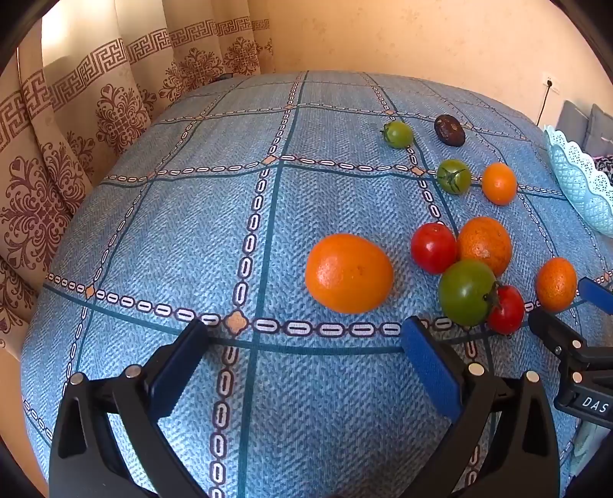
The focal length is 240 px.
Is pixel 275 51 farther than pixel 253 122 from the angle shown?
Yes

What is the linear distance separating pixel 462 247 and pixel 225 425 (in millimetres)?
154

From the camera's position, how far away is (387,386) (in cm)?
9.3

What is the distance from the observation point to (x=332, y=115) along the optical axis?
0.239 m

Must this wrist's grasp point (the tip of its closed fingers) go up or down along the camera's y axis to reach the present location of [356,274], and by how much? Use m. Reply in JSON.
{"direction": "up", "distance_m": 0.026}

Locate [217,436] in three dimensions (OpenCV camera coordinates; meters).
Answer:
(-0.040, 0.084, 0.078)

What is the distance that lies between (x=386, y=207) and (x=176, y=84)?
1.603 ft

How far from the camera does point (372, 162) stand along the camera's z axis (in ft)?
0.611

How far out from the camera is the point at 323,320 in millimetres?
113

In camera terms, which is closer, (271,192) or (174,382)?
(174,382)

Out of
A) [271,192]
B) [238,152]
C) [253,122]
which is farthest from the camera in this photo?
[253,122]

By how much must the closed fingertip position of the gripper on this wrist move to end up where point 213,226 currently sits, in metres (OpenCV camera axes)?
(-0.061, -0.053, 0.020)

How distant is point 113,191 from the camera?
0.184 m

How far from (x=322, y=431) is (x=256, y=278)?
86 millimetres

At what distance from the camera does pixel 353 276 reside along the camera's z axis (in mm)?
98

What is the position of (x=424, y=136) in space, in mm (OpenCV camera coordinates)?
(134, -129, 215)

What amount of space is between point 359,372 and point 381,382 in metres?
0.012

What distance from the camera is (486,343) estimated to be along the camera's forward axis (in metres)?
0.097

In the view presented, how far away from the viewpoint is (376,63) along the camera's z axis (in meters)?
0.778

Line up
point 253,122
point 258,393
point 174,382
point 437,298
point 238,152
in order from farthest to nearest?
point 253,122
point 238,152
point 437,298
point 258,393
point 174,382

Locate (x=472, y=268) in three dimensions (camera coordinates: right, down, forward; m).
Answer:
(0.081, 0.008, 0.093)

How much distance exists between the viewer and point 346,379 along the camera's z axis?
0.315 ft

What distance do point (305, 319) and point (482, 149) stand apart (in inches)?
11.08

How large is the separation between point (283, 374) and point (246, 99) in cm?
35.2

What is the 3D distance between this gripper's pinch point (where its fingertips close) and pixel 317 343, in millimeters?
26

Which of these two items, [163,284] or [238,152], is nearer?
[163,284]

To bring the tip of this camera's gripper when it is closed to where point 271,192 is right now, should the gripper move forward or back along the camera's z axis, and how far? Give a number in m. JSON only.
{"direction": "forward", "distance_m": 0.033}
